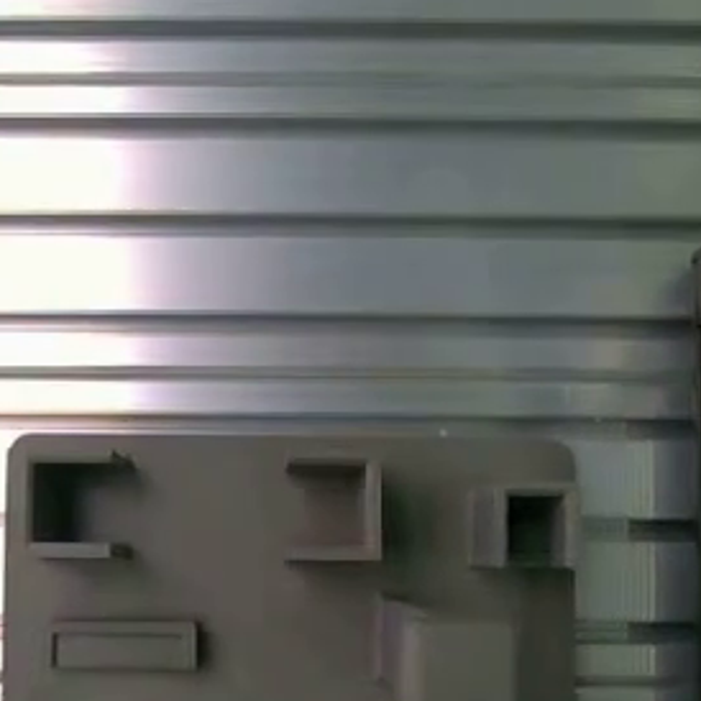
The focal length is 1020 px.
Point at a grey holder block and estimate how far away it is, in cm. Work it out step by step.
Position in the image: (528, 525)
Edges: (469, 527), (579, 527)
Size in pixels = 579 - 469 = 110 px
Real size: about 4.0 cm
Depth = focal length * real size / size in pixels = 1020 * 4.0 / 110 = 37.1 cm
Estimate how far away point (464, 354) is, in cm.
39.9
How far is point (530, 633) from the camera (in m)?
0.387
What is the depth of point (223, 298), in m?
0.401
